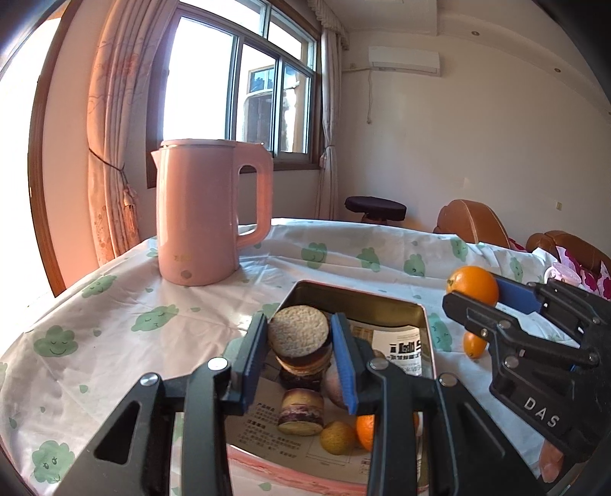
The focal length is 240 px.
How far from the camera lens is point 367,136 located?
2.201 metres

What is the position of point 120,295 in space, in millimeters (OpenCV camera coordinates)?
(-253, 49, 259)

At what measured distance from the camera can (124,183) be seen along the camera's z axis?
2.082 ft

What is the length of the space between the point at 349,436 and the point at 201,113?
1.448 m

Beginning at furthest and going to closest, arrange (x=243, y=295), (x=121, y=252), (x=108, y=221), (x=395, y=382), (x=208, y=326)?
(x=121, y=252)
(x=108, y=221)
(x=243, y=295)
(x=208, y=326)
(x=395, y=382)

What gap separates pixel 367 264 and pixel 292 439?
0.300 metres

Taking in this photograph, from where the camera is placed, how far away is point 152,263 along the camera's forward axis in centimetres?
33.9

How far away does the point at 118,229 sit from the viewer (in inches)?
25.74

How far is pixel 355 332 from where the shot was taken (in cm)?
25.2

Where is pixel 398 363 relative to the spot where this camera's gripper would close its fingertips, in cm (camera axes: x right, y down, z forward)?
(10.0, 6.9, 7.3)

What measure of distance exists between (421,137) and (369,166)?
68.8 centimetres

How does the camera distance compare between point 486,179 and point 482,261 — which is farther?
point 486,179

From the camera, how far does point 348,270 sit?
0.376 m

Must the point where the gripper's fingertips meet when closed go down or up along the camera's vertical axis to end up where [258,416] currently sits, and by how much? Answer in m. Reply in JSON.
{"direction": "down", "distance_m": 0.088}

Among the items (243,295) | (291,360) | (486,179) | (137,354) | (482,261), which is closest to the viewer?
(291,360)

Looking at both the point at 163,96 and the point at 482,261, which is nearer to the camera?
the point at 482,261

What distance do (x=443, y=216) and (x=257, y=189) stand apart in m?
1.970

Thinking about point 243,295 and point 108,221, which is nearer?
point 243,295

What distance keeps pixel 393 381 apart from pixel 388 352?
0.177 m

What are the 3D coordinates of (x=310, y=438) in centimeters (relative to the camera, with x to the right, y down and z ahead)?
(0.9, 13.2, 13.8)

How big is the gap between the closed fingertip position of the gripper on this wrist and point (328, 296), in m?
0.140

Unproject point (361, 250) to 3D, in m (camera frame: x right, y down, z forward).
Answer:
(0.113, -0.020, 0.413)

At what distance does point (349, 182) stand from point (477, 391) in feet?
8.365

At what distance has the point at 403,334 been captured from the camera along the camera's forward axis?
23.5 cm

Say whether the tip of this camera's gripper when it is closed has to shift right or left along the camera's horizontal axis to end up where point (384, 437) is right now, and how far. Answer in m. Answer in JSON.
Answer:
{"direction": "right", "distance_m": 0.023}

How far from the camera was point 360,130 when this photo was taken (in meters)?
2.206

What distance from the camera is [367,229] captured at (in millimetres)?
430
